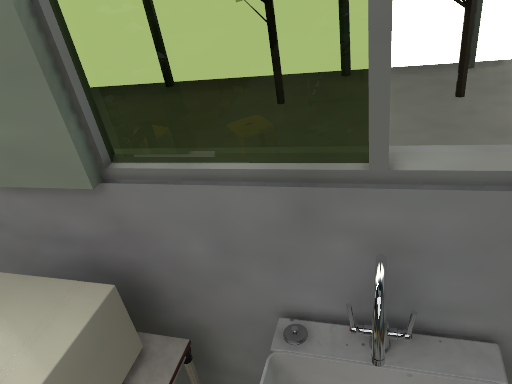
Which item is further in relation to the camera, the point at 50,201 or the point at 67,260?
the point at 67,260

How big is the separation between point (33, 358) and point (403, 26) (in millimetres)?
5488

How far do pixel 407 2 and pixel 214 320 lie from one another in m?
5.048

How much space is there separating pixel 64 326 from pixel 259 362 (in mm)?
658

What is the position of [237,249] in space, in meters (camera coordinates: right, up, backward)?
(-0.050, -0.155, -1.100)

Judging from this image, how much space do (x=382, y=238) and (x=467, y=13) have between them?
12.746 feet

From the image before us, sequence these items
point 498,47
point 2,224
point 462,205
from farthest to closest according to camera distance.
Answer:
point 498,47, point 2,224, point 462,205

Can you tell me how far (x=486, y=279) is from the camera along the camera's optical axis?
936 millimetres

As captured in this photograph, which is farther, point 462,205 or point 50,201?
point 50,201

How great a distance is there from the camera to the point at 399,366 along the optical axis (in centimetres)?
99.1

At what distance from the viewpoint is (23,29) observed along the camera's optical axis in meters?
0.865

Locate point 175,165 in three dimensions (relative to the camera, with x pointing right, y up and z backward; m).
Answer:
(-0.205, 0.068, -1.043)

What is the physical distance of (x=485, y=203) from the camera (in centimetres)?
83.3

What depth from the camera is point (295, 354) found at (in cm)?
106.2

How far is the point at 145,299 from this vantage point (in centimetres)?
134.5

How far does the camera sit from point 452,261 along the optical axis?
0.933 meters

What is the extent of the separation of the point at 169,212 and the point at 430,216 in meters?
0.643

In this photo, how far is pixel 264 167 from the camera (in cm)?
96.4

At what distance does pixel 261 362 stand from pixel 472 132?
319.8 centimetres

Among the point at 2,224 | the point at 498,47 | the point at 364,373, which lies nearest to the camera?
the point at 364,373

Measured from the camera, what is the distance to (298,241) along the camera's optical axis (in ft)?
3.365

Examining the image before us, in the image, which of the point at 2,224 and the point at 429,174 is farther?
the point at 2,224

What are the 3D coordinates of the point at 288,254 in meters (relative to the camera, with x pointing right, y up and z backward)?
(0.084, -0.162, -1.059)
